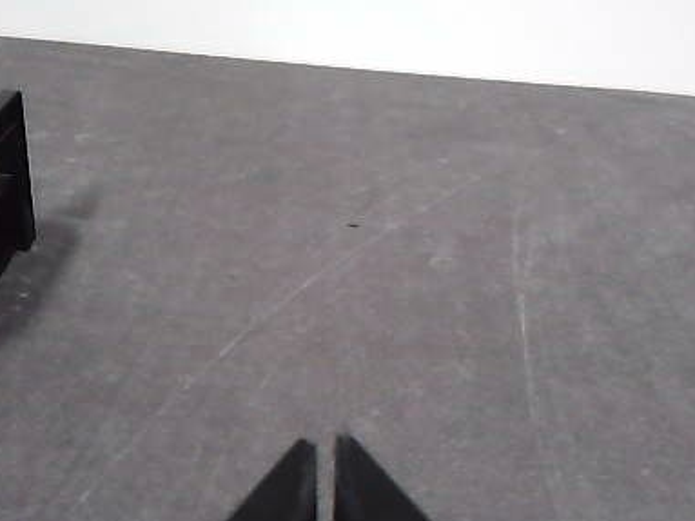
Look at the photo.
The distance from the camera to point 510,351 comes out to 37.7 centimetres.
The depth at point 349,420 is 32.2 centimetres.
The camera sees point 9,264 at a depth of 38.8 centimetres.
Point 447,147 appears at a camera distance of 58.3 centimetres.
Relative to the camera, point 325,249 sits at a depth of 43.7 centimetres.
Relative to the camera, point 254,68 sits at a depth of 68.7 centimetres.
